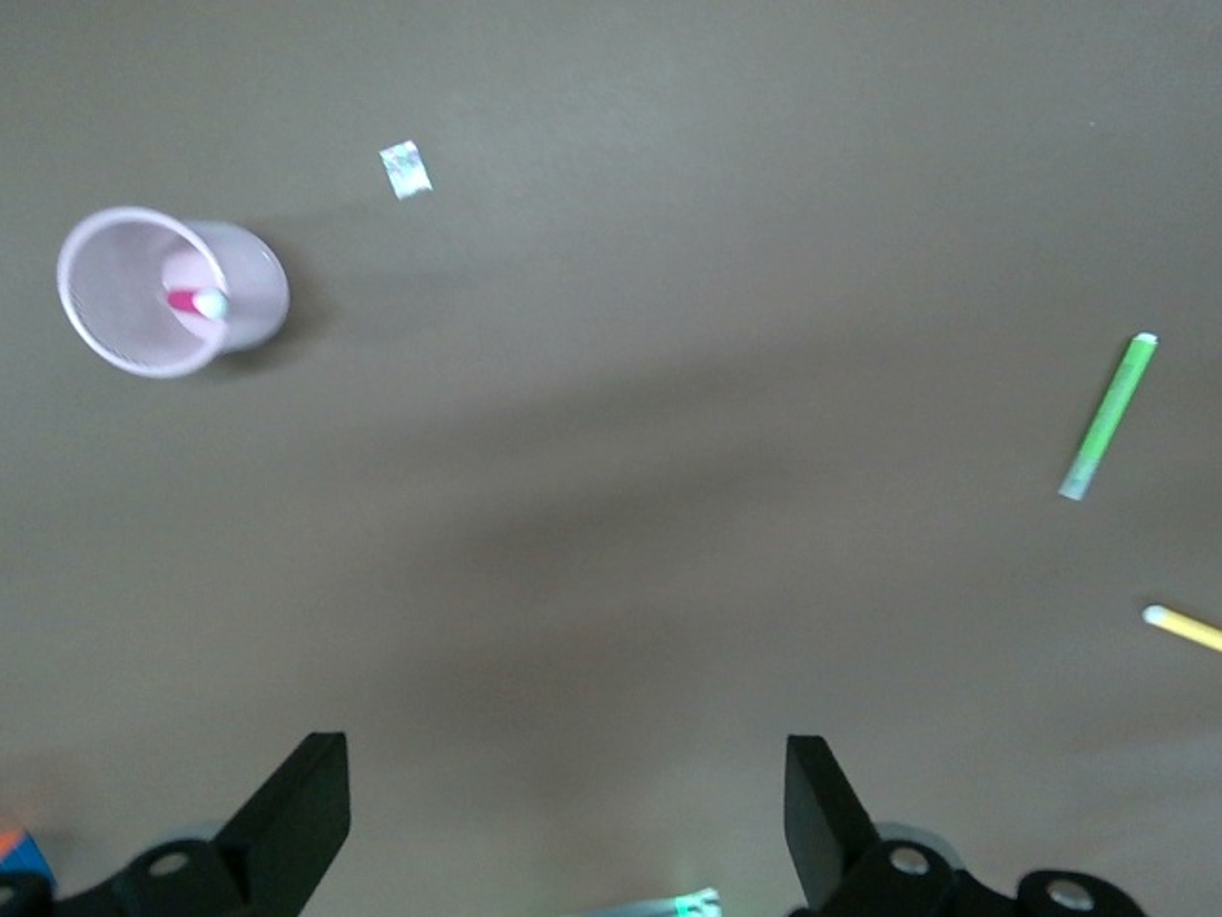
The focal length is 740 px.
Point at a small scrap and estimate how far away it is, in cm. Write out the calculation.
Position in the image: (403, 170)
Edge pixels: (396, 144), (415, 196)
Apparent size = √((415 − 396)² + (196 − 144)²) = 55 px
Actual size ≈ 3.4 cm
Depth = focal length × actual size ÷ apparent size = 740 × 3.4 ÷ 55 = 45.7 cm
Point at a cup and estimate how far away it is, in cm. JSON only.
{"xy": [109, 316], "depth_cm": 42.1}
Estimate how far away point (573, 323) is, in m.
0.517
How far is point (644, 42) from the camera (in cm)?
46.7
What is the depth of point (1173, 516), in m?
0.587
